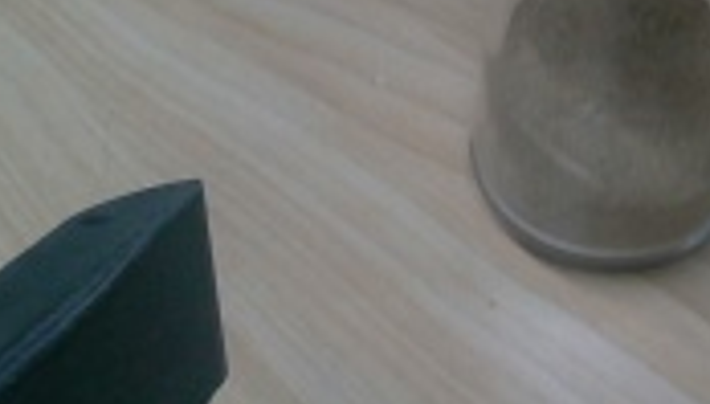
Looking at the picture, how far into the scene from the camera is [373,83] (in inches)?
10.13

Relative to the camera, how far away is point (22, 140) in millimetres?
255

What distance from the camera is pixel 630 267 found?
208 mm

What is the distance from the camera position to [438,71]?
258 mm

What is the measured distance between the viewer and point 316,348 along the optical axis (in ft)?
0.67

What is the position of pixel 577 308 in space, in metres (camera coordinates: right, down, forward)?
(0.052, 0.025, 0.204)

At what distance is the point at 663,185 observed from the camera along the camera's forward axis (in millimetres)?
198

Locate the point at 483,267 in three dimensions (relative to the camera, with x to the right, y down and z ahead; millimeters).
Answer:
(31, 16, 214)

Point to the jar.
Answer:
(634, 42)

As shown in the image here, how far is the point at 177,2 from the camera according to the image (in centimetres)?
28.6

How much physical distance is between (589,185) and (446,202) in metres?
0.04

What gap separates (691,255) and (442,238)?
0.204 ft

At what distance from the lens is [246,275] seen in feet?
0.72

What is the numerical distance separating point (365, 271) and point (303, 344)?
23mm

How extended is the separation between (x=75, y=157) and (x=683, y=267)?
0.520 feet
